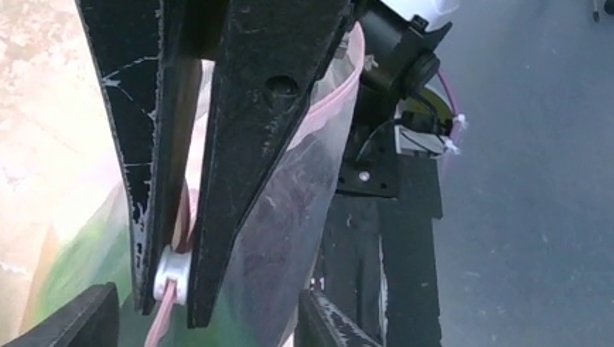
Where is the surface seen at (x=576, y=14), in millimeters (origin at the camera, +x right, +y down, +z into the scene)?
(323, -191, 788)

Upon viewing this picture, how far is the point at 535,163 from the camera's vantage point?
64.5cm

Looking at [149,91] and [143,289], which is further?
[143,289]

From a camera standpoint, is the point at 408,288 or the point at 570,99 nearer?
the point at 408,288

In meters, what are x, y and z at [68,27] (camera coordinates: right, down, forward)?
(-0.240, -0.147, 0.596)

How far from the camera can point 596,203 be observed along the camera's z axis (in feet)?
2.092

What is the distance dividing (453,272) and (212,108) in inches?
18.02

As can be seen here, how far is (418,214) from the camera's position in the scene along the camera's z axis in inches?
22.71

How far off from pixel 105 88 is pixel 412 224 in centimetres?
46.4

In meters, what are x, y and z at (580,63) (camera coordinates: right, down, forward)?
(0.310, -0.125, 0.742)

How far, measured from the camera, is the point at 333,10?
113 millimetres

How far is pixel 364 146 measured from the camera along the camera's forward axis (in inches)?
23.11

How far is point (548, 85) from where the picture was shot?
0.710 m

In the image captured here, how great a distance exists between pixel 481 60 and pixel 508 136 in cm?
10.2

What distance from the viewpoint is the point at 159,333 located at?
0.156m

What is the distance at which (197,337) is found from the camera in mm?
177

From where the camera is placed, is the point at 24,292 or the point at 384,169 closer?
the point at 24,292

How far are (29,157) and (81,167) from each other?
4.6cm

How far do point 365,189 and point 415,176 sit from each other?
0.057 m

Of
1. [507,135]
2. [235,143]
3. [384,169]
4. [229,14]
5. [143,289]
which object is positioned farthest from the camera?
[507,135]

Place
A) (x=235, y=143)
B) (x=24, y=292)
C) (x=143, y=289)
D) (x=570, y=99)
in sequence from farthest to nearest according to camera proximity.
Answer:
(x=570, y=99), (x=24, y=292), (x=143, y=289), (x=235, y=143)

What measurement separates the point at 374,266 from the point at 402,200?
0.076m

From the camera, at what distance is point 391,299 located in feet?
1.721
